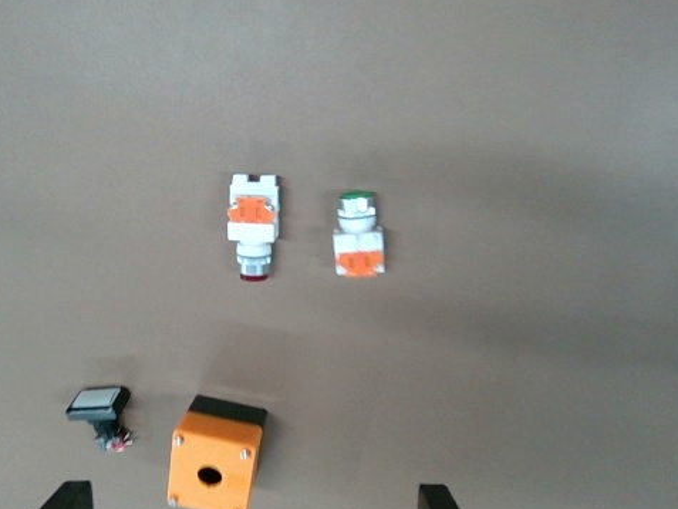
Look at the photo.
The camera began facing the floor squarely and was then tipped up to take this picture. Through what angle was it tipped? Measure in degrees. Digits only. 15
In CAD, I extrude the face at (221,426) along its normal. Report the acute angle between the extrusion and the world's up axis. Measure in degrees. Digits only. 88
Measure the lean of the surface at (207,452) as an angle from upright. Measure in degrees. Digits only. 89
